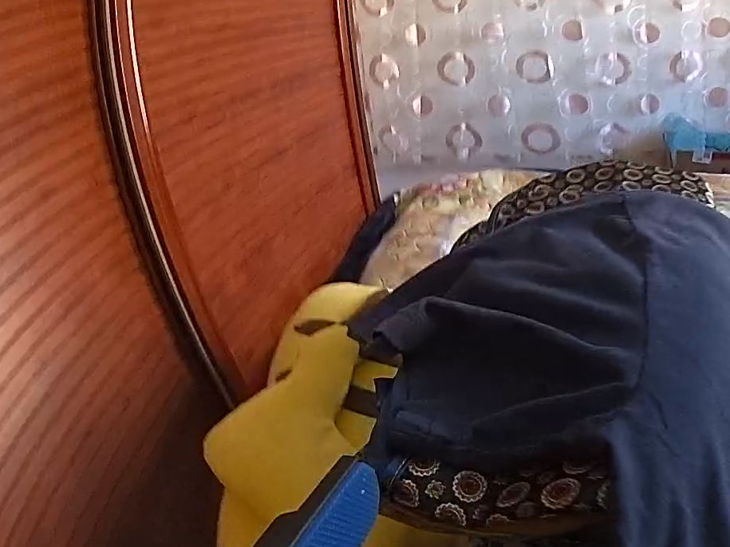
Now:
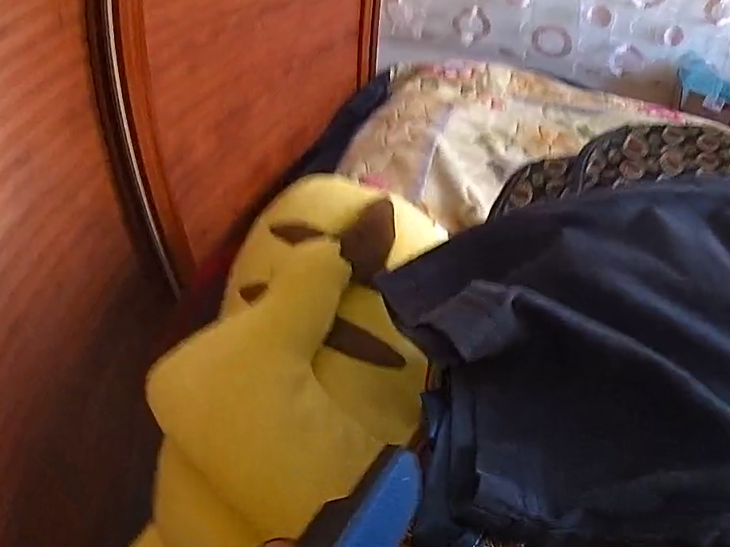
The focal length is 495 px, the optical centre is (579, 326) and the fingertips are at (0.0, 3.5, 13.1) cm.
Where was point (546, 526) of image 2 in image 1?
[447, 442]
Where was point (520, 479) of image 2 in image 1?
[432, 415]
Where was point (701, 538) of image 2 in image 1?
[565, 436]
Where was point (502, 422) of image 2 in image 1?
[427, 386]
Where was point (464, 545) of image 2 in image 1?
[393, 467]
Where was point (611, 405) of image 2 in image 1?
[500, 360]
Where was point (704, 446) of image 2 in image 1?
[573, 375]
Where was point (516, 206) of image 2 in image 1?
[450, 256]
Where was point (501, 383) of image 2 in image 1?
[427, 362]
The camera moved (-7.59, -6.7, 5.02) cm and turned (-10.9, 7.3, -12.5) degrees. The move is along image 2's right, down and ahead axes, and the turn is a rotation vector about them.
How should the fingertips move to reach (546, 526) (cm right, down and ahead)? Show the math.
Match in image 1: (447, 442)
Lens distortion: small
Without the rotation = (447, 442) rotated by (10.9, -7.3, 12.5) degrees = (368, 311)
Disparity in y = 311 - 526 = -215 px
Pixels from centre = 311 - 326 = -15 px
Depth = (focal length · move down - pixels from centre · move ahead) / disparity = (495 · (-6.7) - (-15) · 5.02) / (-215) = (-3316.5 - (-75.3)) / (-215) = -3241.2 / (-215) = 15.1 cm
Right of the camera ≈ -1.1 cm
Down from the camera ≈ 6.5 cm
Offset = (right, down, depth) - fingertips = (-1.1, 6.5, 15.1) - (0.0, 3.5, 13.1) = (-1.1, 3.0, 2.0) cm
Between the fingers? no
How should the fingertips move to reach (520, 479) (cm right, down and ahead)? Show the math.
Match in image 1: (432, 415)
Lens distortion: small
Without the rotation = (432, 415) rotated by (10.9, -7.3, 12.5) degrees = (356, 280)
Disparity in y = 280 - 479 = -199 px
Pixels from centre = 280 - 326 = -46 px
Depth = (focal length · move down - pixels from centre · move ahead) / disparity = (495 · (-6.7) - (-46) · 5.02) / (-199) = (-3316.5 - (-230.92)) / (-199) = -3085.58 / (-199) = 15.5 cm
Right of the camera ≈ -1.9 cm
Down from the camera ≈ 5.0 cm
Offset = (right, down, depth) - fingertips = (-1.9, 5.0, 15.5) - (0.0, 3.5, 13.1) = (-1.9, 1.5, 2.4) cm
Between the fingers? no
